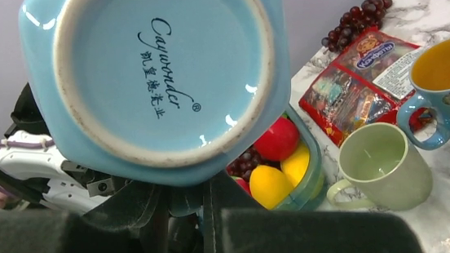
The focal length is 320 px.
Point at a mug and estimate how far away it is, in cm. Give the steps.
Pixel: (381, 164)
Edge pixels: (379, 205), (381, 122)
Size in pixels = sqrt((381 - 379)^2 + (205 - 122)^2) = 83 px
Actual size ≈ 10.8 cm
Depth = focal length * actual size / size in pixels = 320 * 10.8 / 83 = 41.6 cm
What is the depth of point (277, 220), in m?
0.034
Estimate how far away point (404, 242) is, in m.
0.032
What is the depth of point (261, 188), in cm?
49.3
